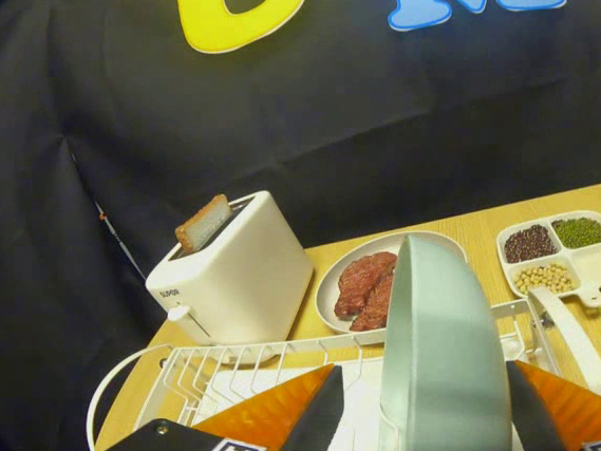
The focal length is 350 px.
The range from the camera to the point at (561, 205) is 40 cm.
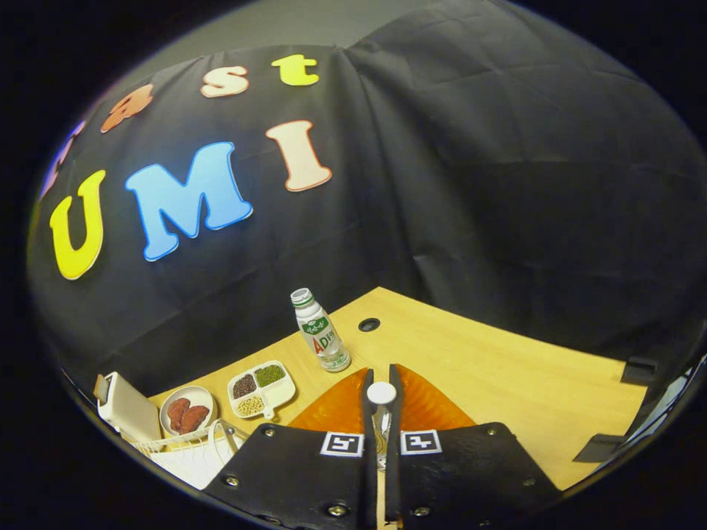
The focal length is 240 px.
The range from the camera to the point at (292, 201) is 73 cm.
